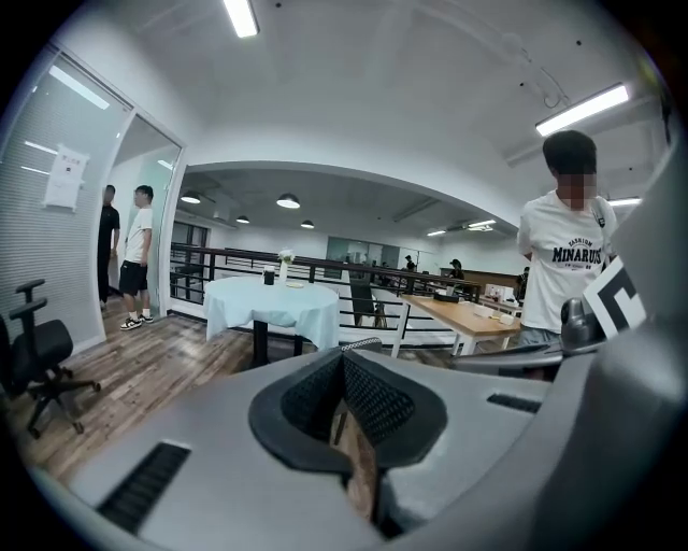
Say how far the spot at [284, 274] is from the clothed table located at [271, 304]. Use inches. 29.0 in
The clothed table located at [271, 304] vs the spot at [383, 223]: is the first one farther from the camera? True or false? False
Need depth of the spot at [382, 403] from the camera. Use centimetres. 6.7 cm
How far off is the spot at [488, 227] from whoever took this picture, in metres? 4.226 m
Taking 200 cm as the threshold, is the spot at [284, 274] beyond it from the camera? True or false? False
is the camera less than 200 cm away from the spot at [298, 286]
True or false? True
